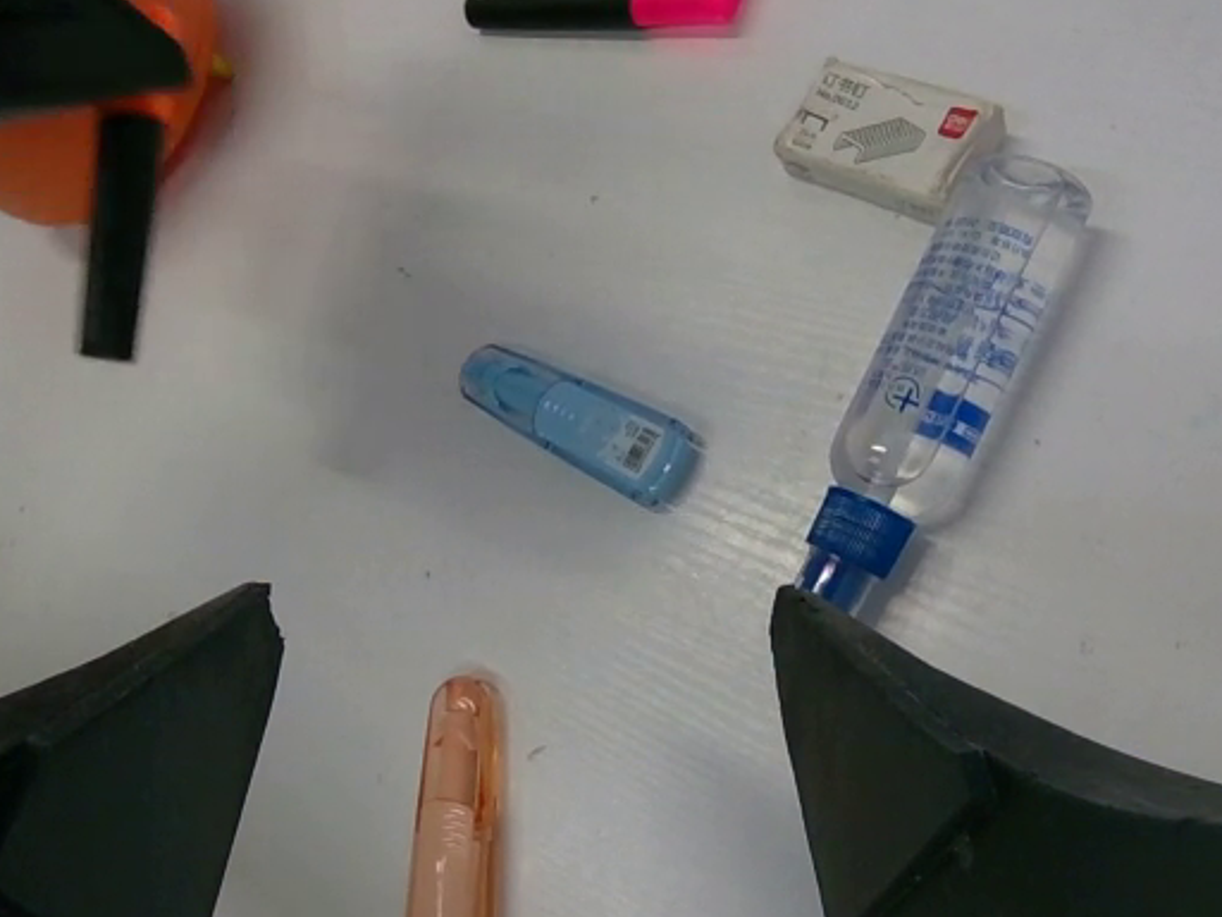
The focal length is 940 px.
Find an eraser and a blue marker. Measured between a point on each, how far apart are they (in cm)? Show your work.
Eraser: at (889, 139), depth ≈ 25.3 cm
Blue marker: at (609, 435), depth ≈ 27.5 cm
Difference in the image plane ≈ 10.9 cm
Depth difference = 27.5 − 25.3 = 2.2 cm
Straight-line distance = √(difference in the image plane² + depth difference²) = √(10.9² + 2.2²) = 11.1 cm
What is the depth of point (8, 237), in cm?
46.9
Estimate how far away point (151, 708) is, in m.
0.104
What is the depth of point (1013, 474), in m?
0.236
